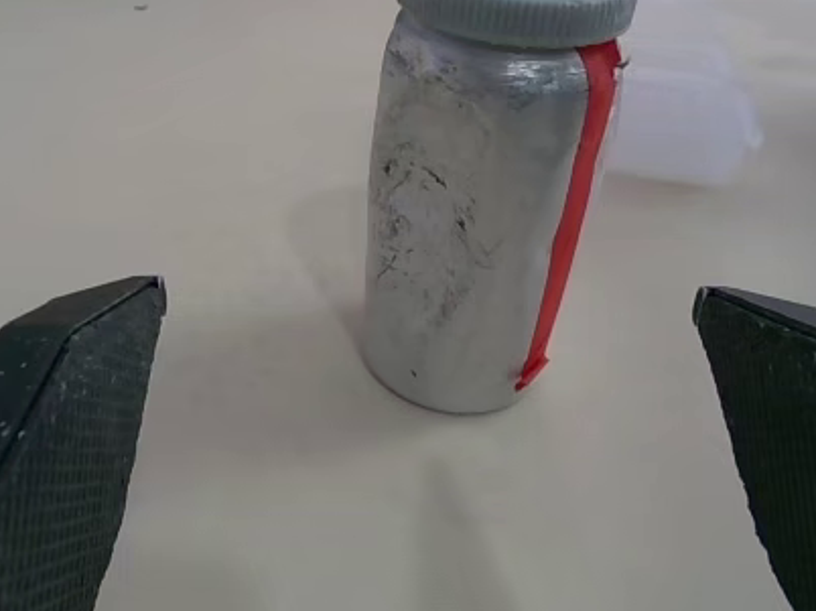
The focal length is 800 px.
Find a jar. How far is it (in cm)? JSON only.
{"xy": [496, 102], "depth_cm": 15.6}
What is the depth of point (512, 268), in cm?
17.8
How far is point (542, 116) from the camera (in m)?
0.16
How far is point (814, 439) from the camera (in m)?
0.08
